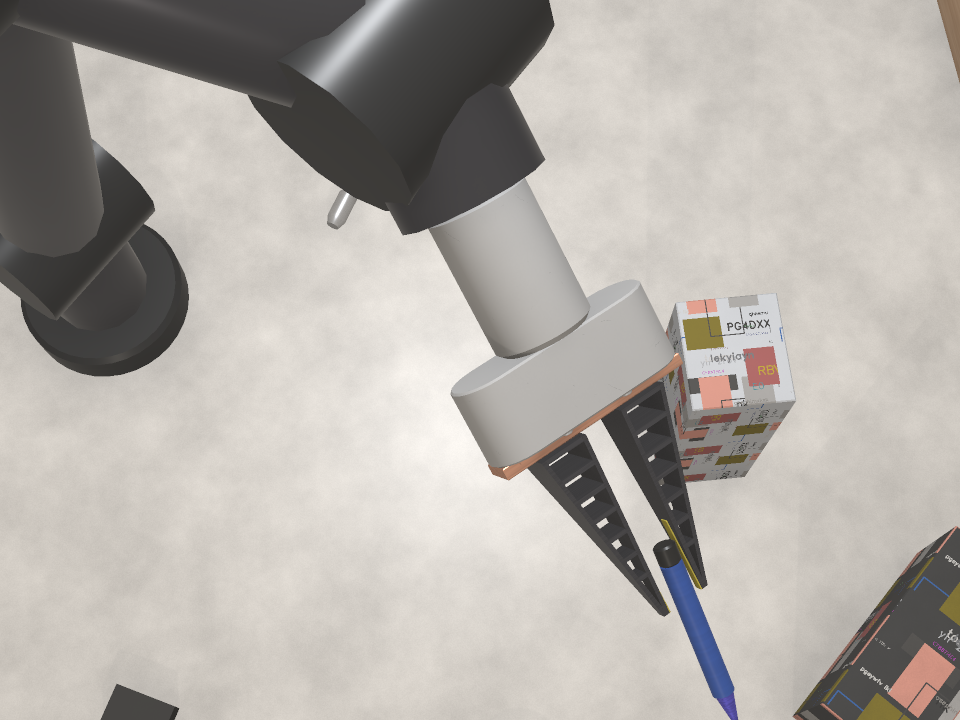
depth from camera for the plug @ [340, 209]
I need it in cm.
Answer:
110.6
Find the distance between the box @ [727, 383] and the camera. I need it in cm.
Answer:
87.2
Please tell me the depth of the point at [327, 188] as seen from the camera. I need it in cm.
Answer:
112.9
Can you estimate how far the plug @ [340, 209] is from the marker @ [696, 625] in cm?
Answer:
54.5
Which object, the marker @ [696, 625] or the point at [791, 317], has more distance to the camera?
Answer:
point at [791, 317]
